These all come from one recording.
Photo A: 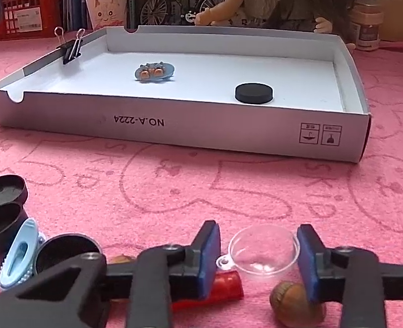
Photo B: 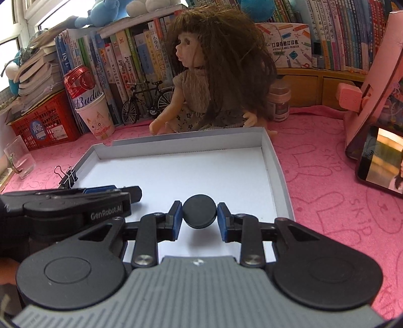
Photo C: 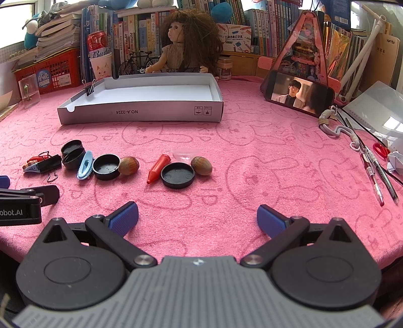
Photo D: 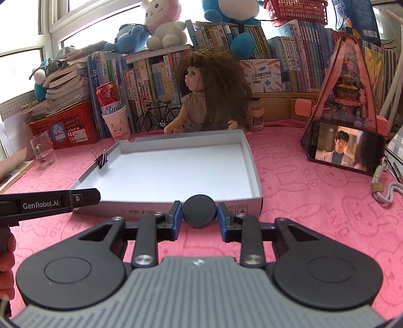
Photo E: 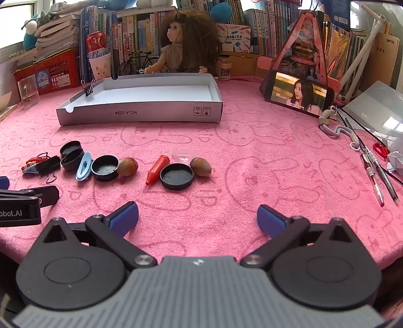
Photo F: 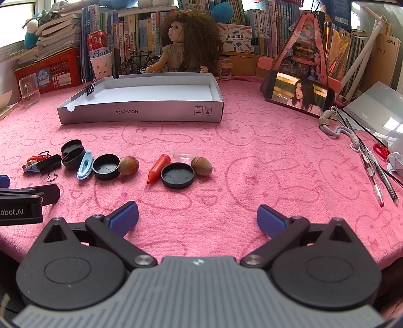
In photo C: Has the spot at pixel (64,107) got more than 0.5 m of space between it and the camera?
nope
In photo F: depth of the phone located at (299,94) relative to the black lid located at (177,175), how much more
0.176 m
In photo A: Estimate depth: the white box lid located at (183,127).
0.246 m
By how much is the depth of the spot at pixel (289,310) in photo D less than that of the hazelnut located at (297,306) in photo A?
0.098 m
